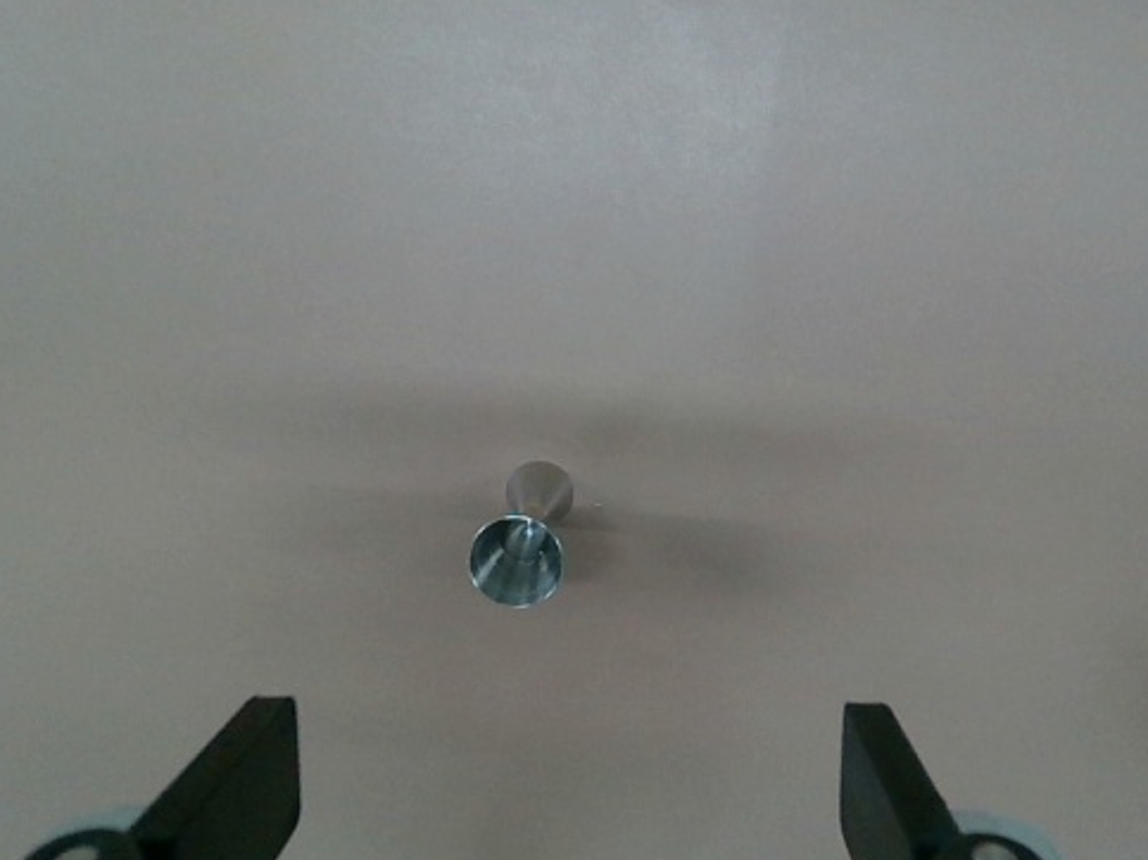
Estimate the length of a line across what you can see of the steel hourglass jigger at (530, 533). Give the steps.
True size: about 3.7 cm
Edges: (484, 528), (557, 537)
Apparent size = sqrt((557 - 484)^2 + (537 - 528)^2) = 74 px
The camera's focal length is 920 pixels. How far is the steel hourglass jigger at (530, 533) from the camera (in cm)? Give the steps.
Depth = focal length * true size / apparent size = 920 * 3.7 / 74 = 46.0 cm
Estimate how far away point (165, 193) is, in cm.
53.9
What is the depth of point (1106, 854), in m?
0.611
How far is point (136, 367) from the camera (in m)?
0.555
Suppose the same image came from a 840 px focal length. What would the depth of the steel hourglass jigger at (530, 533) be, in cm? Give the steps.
Depth = focal length * true size / apparent size = 840 * 3.7 / 74 = 42.0 cm
